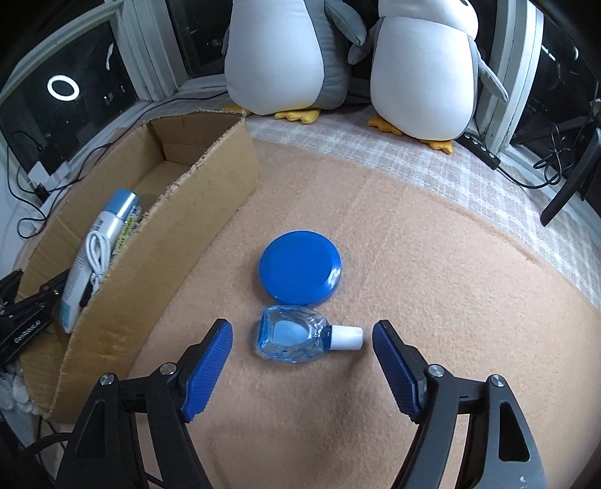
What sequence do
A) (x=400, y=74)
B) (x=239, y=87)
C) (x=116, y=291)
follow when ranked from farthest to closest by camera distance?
(x=239, y=87), (x=400, y=74), (x=116, y=291)

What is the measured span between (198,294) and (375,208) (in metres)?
0.14

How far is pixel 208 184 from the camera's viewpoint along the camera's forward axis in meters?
0.13

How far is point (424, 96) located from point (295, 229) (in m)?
0.18

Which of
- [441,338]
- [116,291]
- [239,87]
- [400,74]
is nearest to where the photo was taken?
[116,291]

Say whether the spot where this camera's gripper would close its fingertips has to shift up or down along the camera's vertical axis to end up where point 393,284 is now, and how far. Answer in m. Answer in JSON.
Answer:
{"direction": "up", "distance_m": 0.022}

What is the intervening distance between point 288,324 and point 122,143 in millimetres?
255

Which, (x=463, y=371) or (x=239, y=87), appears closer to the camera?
(x=463, y=371)

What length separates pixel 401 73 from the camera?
6.03 inches

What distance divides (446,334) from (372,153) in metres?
0.18

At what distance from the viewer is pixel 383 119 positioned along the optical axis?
22.7 centimetres

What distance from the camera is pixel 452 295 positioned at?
0.13m

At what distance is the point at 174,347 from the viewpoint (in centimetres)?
13.0

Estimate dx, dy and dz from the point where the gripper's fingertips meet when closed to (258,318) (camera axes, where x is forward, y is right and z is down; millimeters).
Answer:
(7, -27, -2)

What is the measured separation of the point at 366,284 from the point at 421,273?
4.0 centimetres

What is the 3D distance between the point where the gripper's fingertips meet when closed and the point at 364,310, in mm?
37

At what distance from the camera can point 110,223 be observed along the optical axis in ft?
0.49

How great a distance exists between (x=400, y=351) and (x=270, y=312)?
0.235 ft

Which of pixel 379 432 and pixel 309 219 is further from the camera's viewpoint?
pixel 309 219

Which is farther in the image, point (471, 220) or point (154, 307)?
point (471, 220)

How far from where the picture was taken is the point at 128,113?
383 millimetres

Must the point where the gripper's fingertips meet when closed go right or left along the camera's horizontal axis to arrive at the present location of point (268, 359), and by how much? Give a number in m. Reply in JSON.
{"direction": "left", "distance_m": 0.020}

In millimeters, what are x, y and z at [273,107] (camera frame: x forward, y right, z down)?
(242, -35, -191)

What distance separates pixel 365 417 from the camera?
103 millimetres

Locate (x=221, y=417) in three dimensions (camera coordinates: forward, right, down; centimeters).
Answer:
(10.8, -4.7, 9.1)

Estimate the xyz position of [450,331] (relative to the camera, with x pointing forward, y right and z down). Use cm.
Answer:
(12.0, 9.4, 4.4)

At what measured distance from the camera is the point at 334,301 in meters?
0.14
